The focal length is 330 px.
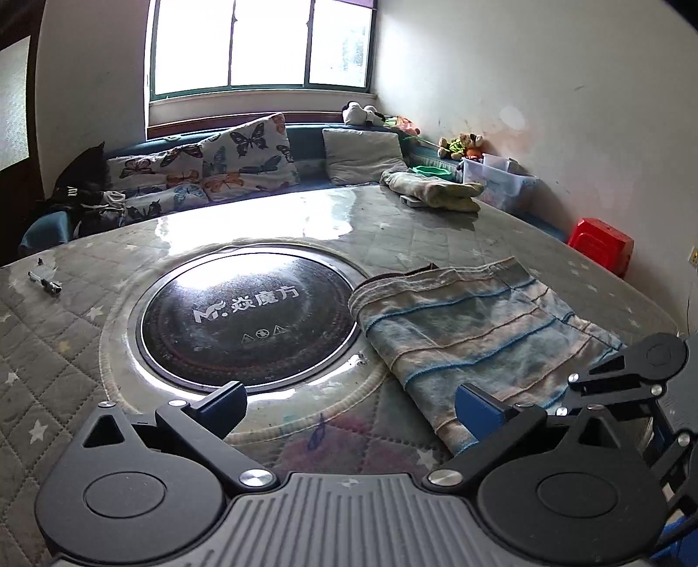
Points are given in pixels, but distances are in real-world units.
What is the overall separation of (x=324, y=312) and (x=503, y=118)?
2.107 m

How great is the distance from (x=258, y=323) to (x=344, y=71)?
315.0 centimetres

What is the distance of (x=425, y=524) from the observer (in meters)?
0.045

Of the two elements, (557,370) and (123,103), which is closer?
(557,370)

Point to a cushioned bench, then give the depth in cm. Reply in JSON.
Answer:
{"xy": [308, 151], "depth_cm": 196.1}

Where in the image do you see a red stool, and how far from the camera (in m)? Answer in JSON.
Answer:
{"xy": [602, 244], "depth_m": 1.129}

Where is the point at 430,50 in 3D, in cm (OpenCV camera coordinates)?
(62.9, -203.9, 191.9)

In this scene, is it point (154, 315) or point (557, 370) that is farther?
point (154, 315)

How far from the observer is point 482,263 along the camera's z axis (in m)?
0.431

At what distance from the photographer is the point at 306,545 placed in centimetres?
4.1

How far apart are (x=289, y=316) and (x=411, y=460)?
0.179 metres

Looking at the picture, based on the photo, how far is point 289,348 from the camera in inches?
10.73

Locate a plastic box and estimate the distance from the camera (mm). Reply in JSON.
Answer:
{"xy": [501, 182], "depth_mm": 1626}

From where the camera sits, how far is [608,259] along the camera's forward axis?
111.7 centimetres

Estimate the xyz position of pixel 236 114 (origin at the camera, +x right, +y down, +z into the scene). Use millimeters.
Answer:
(-938, -1558, 2165)

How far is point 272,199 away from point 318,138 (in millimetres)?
1636

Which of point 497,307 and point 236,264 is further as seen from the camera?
point 236,264

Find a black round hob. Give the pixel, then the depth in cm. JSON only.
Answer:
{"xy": [248, 315], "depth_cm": 30.5}

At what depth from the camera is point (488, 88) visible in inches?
66.03

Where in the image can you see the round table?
(66, 348)

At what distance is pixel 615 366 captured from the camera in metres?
0.168

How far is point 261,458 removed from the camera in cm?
17.9

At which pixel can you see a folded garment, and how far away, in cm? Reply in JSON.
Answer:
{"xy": [480, 331], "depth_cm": 27.6}
